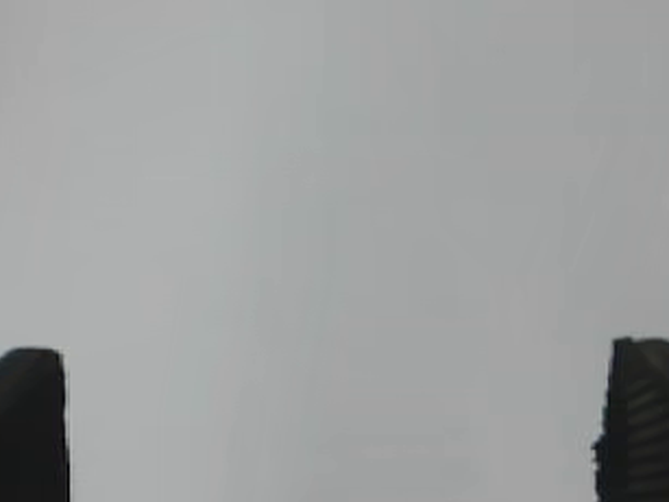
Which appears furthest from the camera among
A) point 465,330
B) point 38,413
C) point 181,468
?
point 465,330

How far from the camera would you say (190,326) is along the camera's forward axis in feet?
1.451

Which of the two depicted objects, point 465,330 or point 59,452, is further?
point 465,330

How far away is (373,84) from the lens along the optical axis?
521mm

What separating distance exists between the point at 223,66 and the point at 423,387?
18.8 cm

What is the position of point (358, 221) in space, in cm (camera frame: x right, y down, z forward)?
(1.1, -1.3, 47.8)

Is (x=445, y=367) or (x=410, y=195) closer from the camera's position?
(x=445, y=367)

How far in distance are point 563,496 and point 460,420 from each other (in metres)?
0.048

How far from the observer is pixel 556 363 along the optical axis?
45.0 cm

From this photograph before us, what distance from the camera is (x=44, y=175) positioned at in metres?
0.473

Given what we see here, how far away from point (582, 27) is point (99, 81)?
0.824ft

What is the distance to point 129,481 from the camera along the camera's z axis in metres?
0.407

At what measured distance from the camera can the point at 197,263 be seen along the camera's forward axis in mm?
458

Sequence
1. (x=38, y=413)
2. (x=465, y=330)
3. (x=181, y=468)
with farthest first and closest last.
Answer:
1. (x=465, y=330)
2. (x=181, y=468)
3. (x=38, y=413)

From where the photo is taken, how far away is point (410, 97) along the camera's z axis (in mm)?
520

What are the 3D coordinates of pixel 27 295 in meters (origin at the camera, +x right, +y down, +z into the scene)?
(-0.126, 0.018, 0.442)

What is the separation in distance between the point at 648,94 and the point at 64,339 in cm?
30.9

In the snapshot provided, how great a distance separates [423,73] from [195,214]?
0.462 ft

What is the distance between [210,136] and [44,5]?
0.369 ft

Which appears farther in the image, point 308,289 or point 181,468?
point 308,289

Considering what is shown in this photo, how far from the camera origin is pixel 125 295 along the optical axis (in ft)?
1.466

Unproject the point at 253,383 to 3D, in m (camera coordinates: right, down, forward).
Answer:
(-0.032, 0.053, 0.432)

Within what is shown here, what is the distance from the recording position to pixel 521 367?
447 mm
